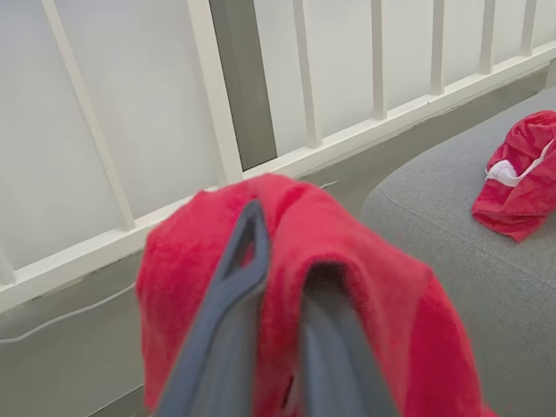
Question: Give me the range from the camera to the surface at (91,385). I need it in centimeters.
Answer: 70.3

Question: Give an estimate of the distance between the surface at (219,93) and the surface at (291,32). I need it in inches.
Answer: 14.4

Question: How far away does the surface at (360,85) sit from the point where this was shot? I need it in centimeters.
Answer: 119.8

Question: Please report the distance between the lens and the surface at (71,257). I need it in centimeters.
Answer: 68.7

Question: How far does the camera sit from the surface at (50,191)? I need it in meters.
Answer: 0.868

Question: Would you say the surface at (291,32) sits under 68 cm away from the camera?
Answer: Nope.

